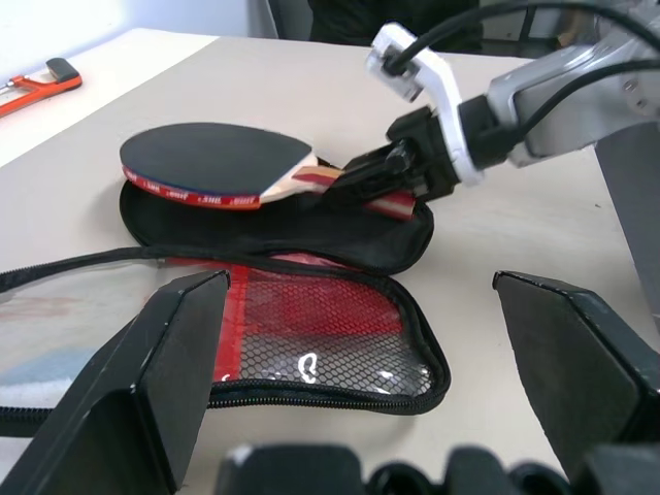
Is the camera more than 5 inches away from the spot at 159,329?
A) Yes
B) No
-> B
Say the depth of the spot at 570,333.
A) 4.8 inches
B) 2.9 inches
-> B
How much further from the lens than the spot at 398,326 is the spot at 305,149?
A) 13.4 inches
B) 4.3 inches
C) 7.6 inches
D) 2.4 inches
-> B
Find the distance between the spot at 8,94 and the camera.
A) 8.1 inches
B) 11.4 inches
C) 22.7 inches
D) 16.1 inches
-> C
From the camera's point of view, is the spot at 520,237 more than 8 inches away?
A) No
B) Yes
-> B
